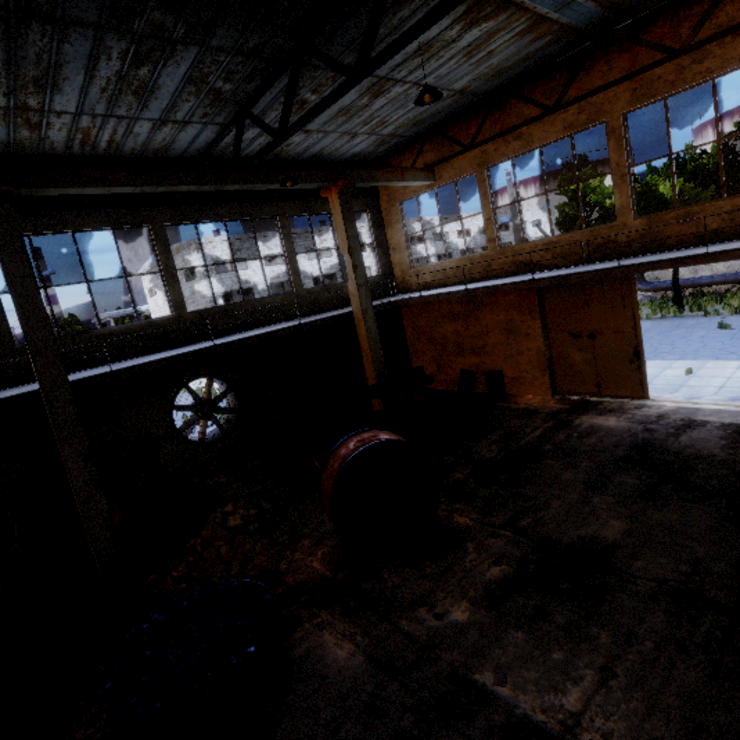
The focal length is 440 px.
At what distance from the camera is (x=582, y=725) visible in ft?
15.3

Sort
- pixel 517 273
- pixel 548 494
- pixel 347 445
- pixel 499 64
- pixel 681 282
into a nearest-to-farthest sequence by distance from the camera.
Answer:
pixel 347 445, pixel 548 494, pixel 499 64, pixel 517 273, pixel 681 282

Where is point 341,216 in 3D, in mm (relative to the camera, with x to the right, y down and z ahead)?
(-830, -4550, 12862)

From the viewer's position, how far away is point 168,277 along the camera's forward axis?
12.8 meters

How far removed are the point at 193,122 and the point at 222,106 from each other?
3.46 feet

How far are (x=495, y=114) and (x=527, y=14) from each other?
390cm

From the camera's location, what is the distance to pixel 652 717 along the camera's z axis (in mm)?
4582

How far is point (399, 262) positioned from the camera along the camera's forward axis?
1782 centimetres

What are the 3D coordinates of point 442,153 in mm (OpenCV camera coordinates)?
(2501, -7473, 14788)

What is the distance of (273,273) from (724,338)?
32.4 m

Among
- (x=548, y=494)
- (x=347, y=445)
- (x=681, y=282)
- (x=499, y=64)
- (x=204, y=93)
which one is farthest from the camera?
(x=681, y=282)

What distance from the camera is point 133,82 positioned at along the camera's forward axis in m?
8.63

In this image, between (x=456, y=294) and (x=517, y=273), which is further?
(x=517, y=273)

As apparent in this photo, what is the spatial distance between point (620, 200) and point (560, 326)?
157 inches

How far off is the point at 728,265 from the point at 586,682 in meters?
32.2

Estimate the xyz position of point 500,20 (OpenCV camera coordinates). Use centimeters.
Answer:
(282, -756, 912)

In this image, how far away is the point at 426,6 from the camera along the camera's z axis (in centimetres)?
811

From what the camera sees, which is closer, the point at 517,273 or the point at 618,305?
the point at 618,305

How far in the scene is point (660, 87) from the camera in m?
9.87

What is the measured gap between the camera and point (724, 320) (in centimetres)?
2097

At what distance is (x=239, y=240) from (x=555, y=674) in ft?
123

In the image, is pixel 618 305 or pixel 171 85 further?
pixel 618 305

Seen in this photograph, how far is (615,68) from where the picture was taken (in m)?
10.4
